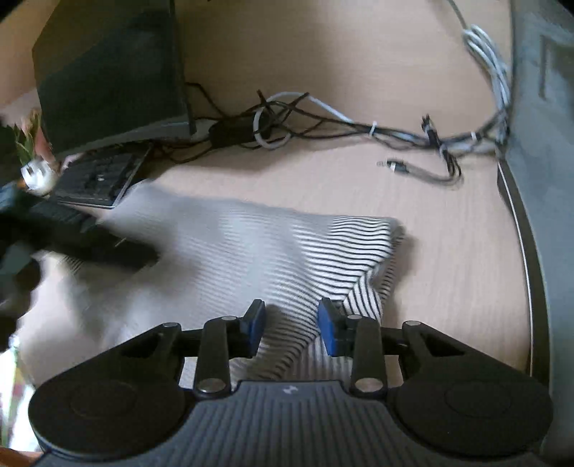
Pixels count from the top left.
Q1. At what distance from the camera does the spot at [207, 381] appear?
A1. Around 59 mm

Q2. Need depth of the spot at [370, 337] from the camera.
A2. Around 81 mm

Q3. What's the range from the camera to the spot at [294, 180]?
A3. Around 332 mm

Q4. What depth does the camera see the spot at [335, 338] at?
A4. Around 94 mm

